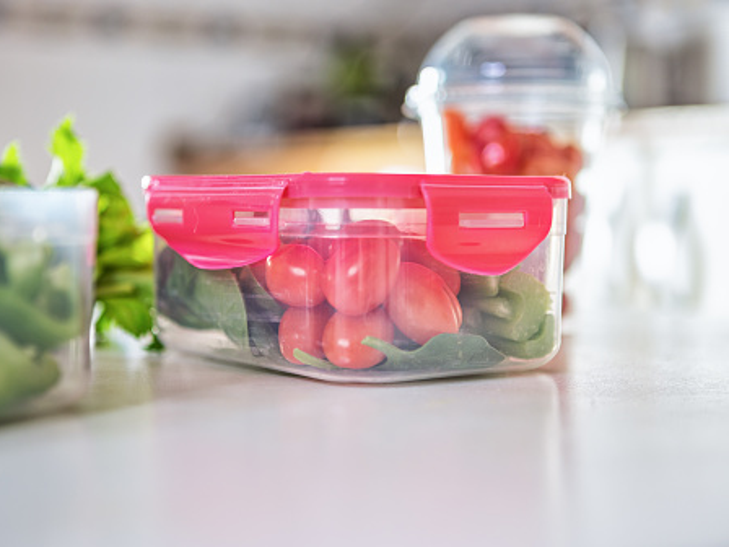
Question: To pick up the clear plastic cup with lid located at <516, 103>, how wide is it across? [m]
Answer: 0.107 m

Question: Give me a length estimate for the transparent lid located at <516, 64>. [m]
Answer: 0.108 m

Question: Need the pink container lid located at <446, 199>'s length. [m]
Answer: 0.154 m

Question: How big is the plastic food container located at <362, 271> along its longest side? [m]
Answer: 0.153 m

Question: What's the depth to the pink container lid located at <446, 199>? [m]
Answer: 0.539 m

